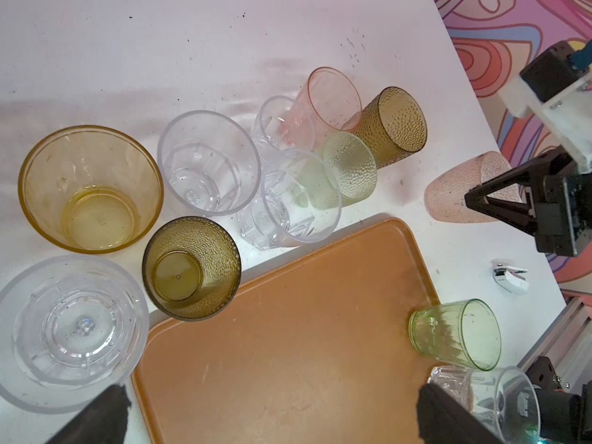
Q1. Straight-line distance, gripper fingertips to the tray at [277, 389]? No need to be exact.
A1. 10 inches.

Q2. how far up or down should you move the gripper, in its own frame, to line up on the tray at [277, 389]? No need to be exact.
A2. Down by 8 inches.

